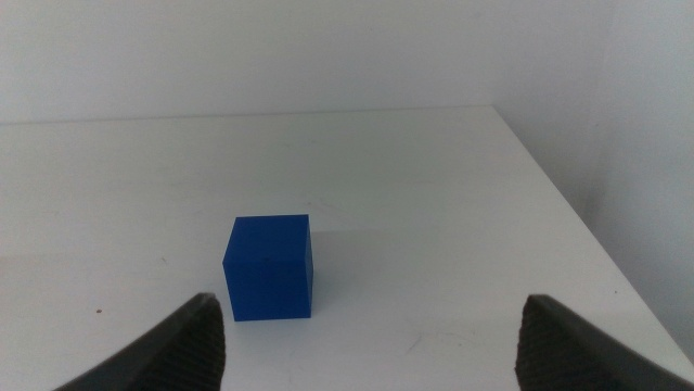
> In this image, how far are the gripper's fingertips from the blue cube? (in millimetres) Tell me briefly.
The separation between the fingertips and the blue cube measures 187 mm.
